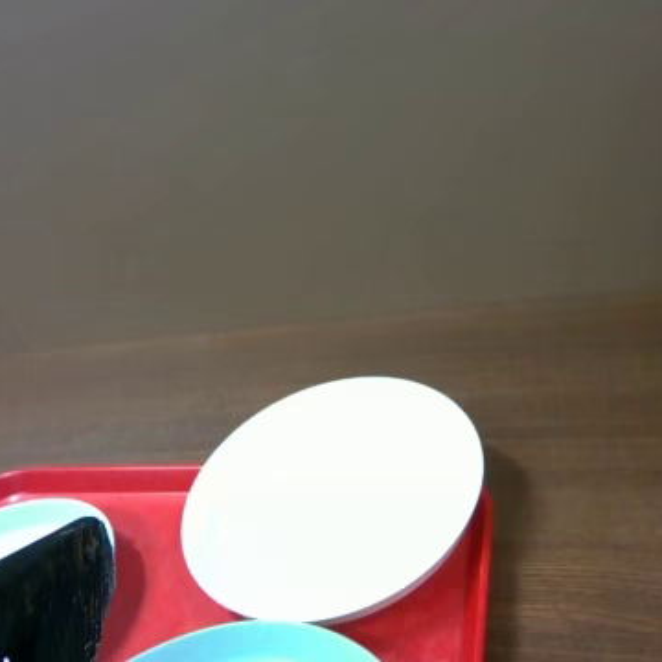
[INFO] lateral move to align with the plate near <333, 497>: left 4 cm
[INFO] in-plane offset from the gripper axis to the tray near <427, 627>: right 1 cm and down 18 cm
[INFO] remaining gripper advance to the tray near <427, 627>: 13 cm
